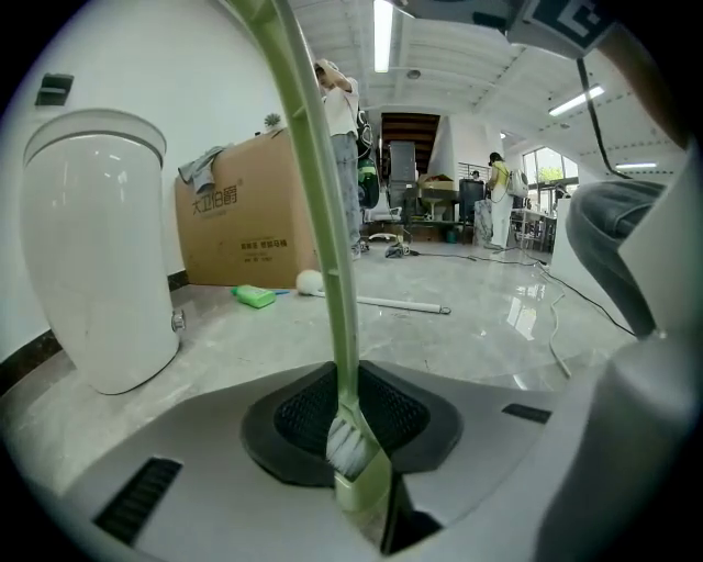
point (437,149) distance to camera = 302.0 centimeters
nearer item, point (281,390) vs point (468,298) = Point (281,390)
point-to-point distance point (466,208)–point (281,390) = 315.1 centimeters
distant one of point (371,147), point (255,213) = Point (371,147)
